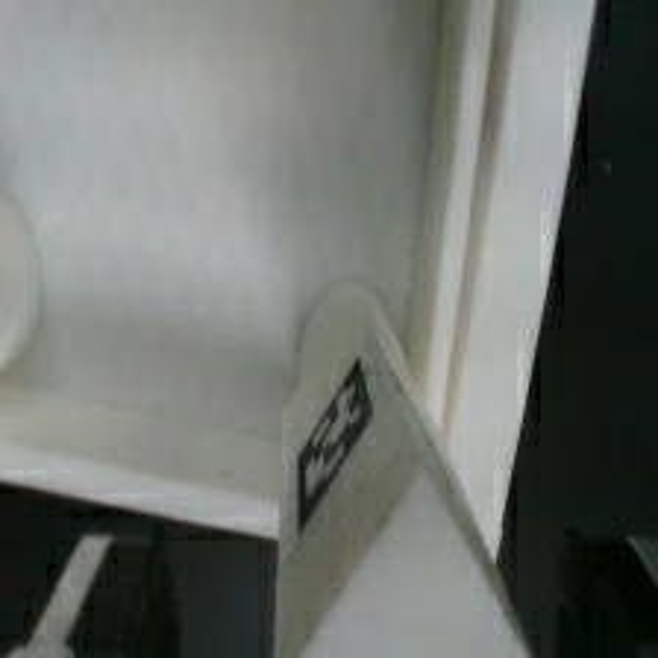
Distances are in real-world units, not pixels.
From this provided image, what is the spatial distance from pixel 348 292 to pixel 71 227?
0.281 ft

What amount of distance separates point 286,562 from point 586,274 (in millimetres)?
128

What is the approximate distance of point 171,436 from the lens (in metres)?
0.142

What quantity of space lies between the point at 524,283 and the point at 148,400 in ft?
0.380

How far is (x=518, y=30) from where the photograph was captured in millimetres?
120

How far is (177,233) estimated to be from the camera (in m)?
0.145

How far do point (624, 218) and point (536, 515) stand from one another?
0.067 meters

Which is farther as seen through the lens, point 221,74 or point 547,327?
point 547,327

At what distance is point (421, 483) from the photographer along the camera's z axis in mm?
67

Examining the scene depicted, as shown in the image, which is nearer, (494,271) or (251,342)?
(494,271)

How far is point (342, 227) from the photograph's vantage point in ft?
0.487

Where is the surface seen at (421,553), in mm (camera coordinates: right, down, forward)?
(13, 19, 69)

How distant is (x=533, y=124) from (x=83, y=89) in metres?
0.128

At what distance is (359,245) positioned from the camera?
0.490ft

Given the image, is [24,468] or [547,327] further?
[547,327]

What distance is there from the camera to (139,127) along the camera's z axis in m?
0.140

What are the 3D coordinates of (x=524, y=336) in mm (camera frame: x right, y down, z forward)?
(54, 2, 133)

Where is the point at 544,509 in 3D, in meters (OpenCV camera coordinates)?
(0.079, 0.039, 0.175)

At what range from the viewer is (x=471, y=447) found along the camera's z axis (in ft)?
0.451

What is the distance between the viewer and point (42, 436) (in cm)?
12.8

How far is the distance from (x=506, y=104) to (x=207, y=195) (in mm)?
88
